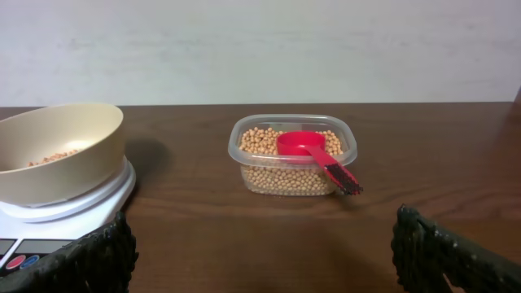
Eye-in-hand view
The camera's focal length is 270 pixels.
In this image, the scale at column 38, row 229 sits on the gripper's left.
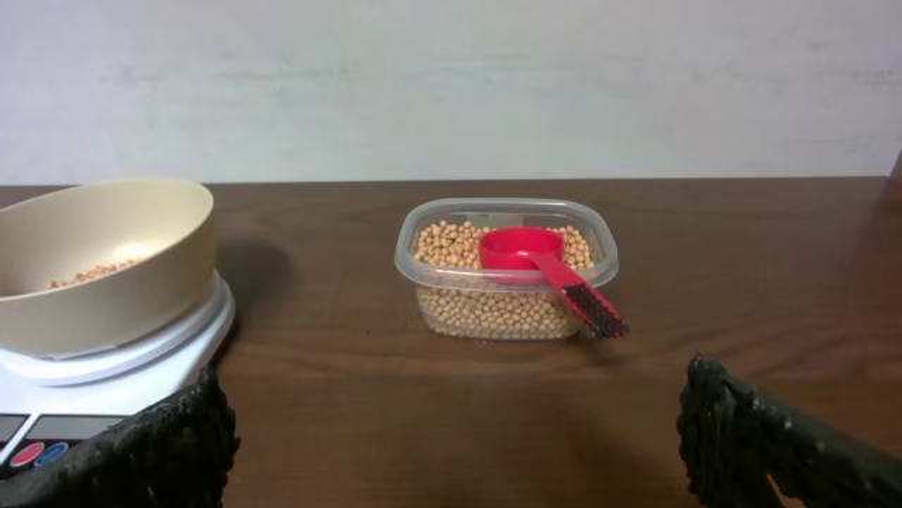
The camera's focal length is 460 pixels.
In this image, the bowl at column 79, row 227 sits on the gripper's left.
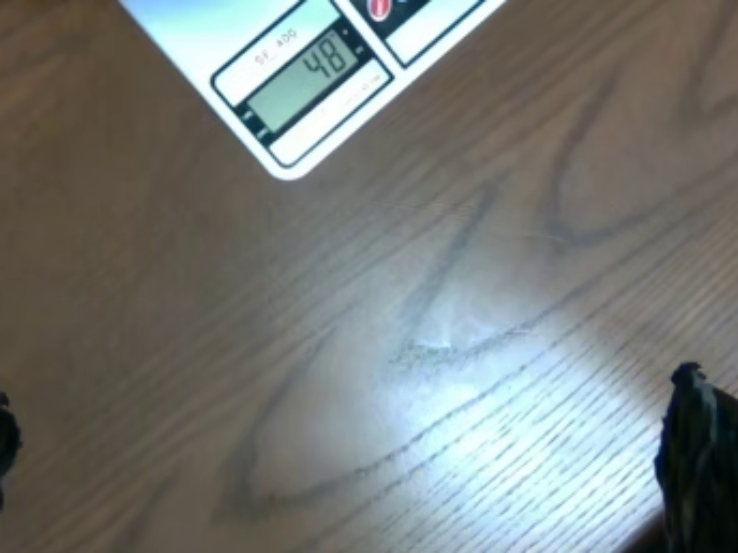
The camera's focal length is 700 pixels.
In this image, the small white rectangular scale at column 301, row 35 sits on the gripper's left.
